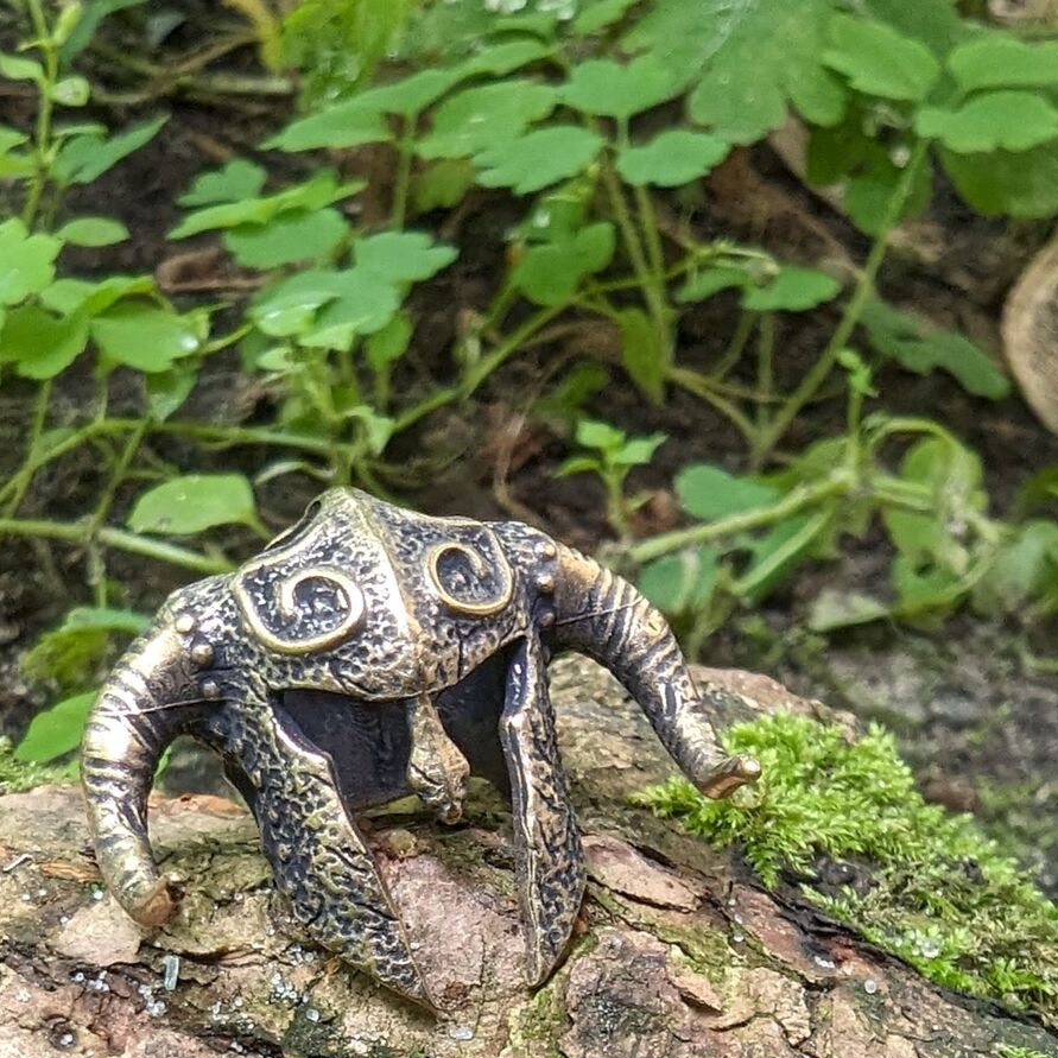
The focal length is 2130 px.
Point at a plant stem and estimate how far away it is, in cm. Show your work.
Position in the image: (848, 314)
Opposite edges: (758, 468), (929, 145)
Apparent size = sqrt((929 - 758)**2 + (468 - 145)**2) = 365 px
Actual size ~ 3.5 cm
Depth = focal length * actual size / apparent size = 2130 * 3.5 / 365 = 20.4 cm
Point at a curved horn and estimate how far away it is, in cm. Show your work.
Position in the image: (134, 762)
Opposite edges: (124, 907), (163, 618)
Apparent size = sqrt((163 - 124)**2 + (907 - 618)**2) = 292 px
Actual size ~ 1.7 cm
Depth = focal length * actual size / apparent size = 2130 * 1.7 / 292 = 12.4 cm
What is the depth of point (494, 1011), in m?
0.123
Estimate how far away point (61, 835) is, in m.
0.134
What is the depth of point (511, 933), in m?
0.126
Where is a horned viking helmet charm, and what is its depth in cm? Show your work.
Position in the image: (385, 713)
Opposite edges: (83, 753), (682, 667)
Apparent size = sqrt((682 - 83)**2 + (753 - 667)**2) = 605 px
Actual size ~ 3.6 cm
Depth = focal length * actual size / apparent size = 2130 * 3.6 / 605 = 12.7 cm
